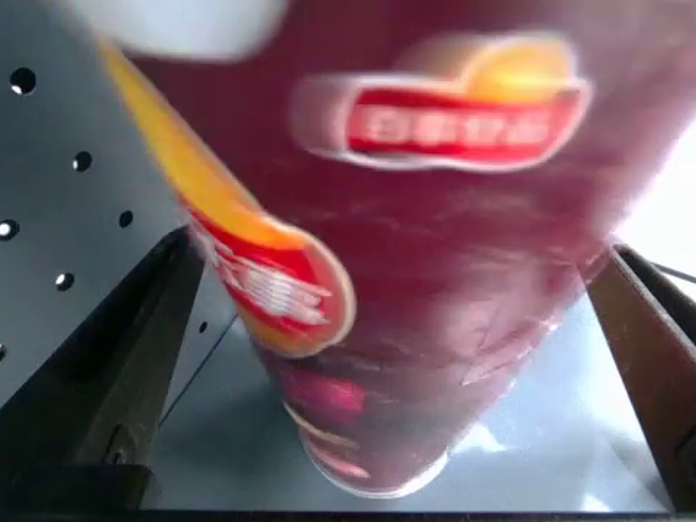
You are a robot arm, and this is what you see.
which of the spot at (65, 94) and the spot at (502, 461) does the camera see from farther away -> The spot at (502, 461) is further.
ok so the spot at (572, 464) and the spot at (35, 128), which one is further away from the camera in this shot -> The spot at (572, 464), it's more distant.
Is the spot at (545, 477) in excess of 9 centimeters from the lens? Yes or no? -> Yes.
So how far away from us is the spot at (23, 148) in this picture? No need to be exact. -> Roughly 11 centimeters.
Depth to the spot at (76, 65), please. No need to be exact. -> That's 12 centimeters.
